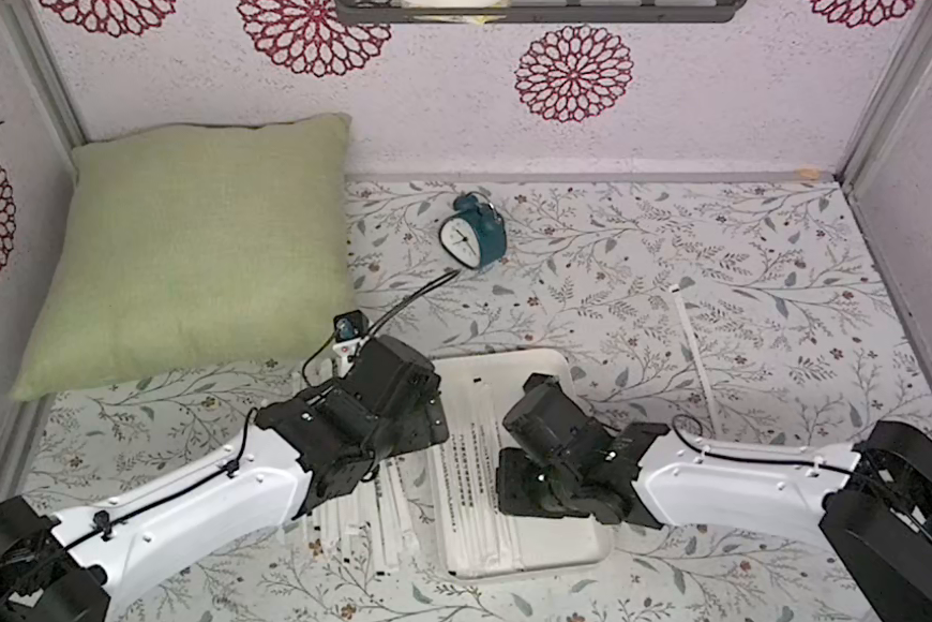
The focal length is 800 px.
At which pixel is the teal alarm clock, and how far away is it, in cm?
(475, 231), 108.3 cm
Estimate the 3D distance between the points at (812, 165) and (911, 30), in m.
0.256
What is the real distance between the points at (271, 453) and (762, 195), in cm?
92.5
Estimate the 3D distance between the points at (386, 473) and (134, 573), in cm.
47.9
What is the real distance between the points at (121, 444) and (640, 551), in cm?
61.7
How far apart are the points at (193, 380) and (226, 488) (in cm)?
51.1
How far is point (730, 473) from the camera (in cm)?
57.2
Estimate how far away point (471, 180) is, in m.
1.246
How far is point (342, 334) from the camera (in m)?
0.785
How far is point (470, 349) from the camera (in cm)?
105.0
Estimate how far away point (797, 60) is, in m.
1.138
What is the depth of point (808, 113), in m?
1.199
